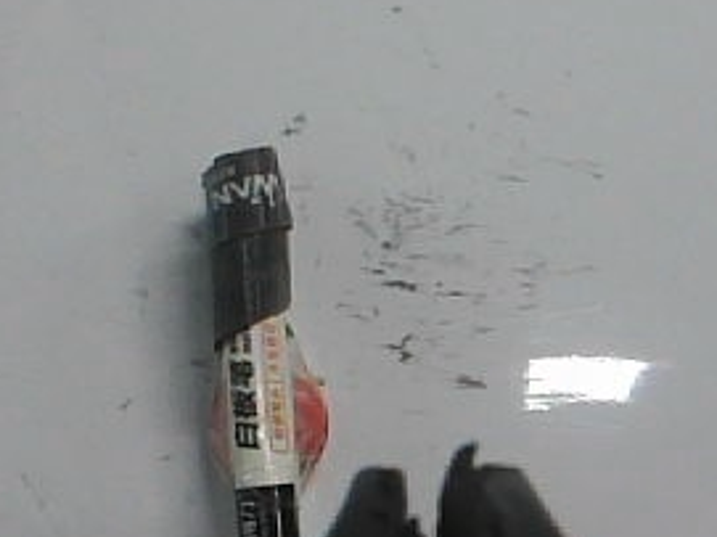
What is the distance between the camera and point (427,427) in centimeters? -> approx. 33.3 centimeters
Find the depth of point (459,210). [centimeters] -> approx. 34.1 centimeters
Where along the depth axis is point (263,517), counting from the camera in centimeters? -> approx. 30.4 centimeters
Camera distance of point (9,300) in centimeters? -> approx. 34.4 centimeters
